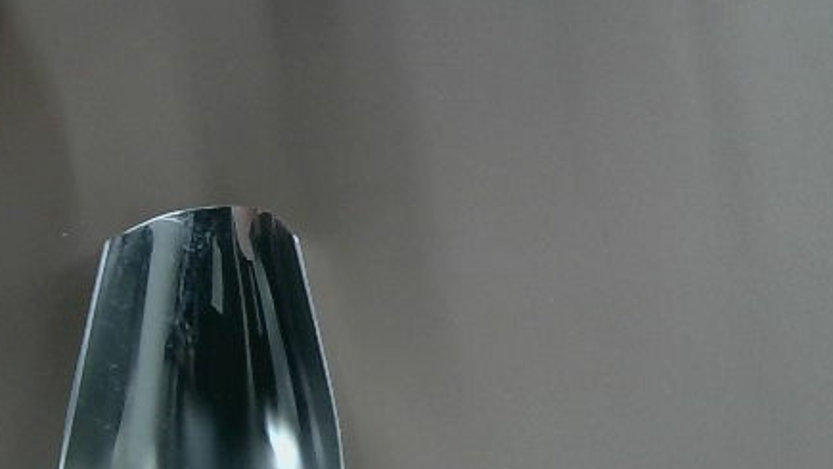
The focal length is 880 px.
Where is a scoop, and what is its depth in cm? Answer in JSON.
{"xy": [202, 443], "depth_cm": 30.5}
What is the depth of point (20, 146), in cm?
33.7
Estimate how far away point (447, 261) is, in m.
0.333
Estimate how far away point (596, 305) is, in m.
0.332
